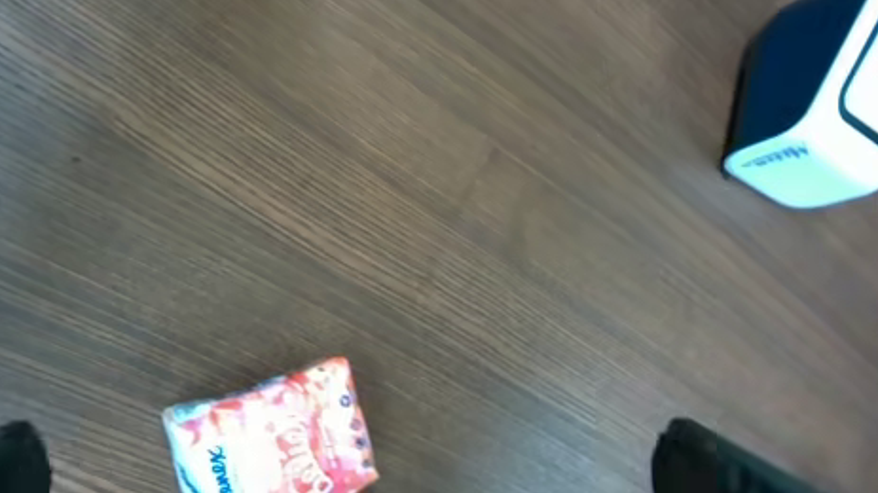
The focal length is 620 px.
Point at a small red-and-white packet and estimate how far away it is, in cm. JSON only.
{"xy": [270, 442], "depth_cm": 22.7}
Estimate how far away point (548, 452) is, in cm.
32.2
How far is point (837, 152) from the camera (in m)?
0.350
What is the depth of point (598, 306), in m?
0.345
